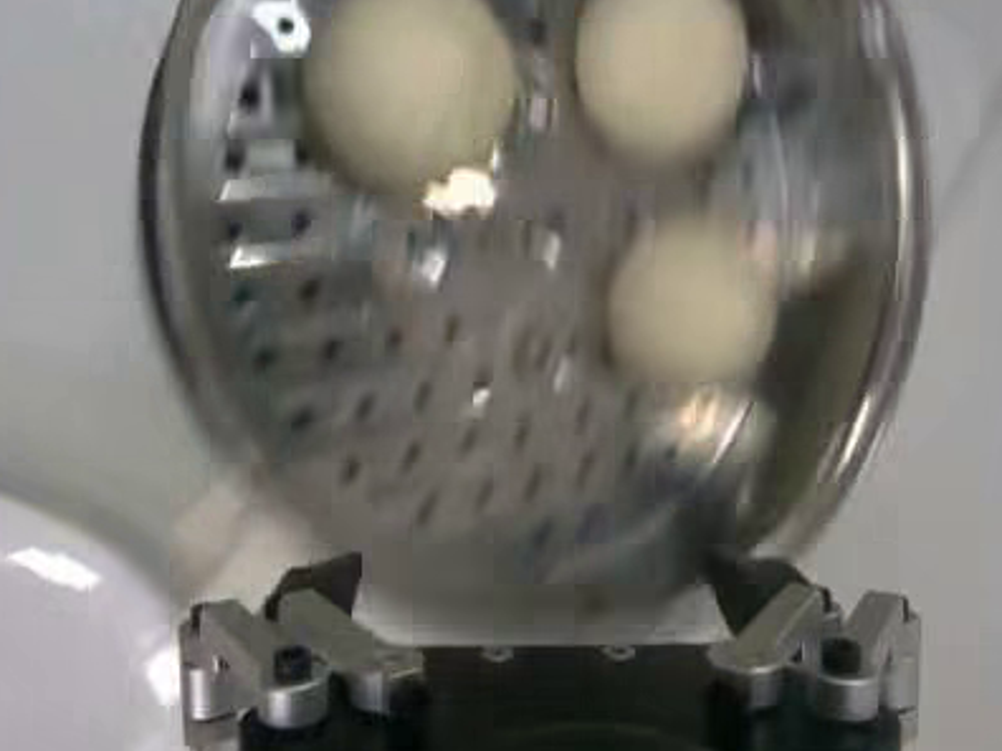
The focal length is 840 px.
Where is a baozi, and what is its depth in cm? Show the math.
Location: (411, 72)
Endpoints: (312, 120), (505, 31)
Size in pixels = sqrt((505 - 312)^2 + (120 - 31)^2) = 213 px
True size ≈ 7.3 cm
Distance from the camera = focal length * true size / size in pixels = 840 * 7.3 / 213 = 28.8 cm
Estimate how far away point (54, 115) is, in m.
0.397
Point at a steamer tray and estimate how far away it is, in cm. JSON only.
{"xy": [446, 405], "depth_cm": 33.0}
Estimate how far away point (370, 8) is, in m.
0.273
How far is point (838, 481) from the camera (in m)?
0.328
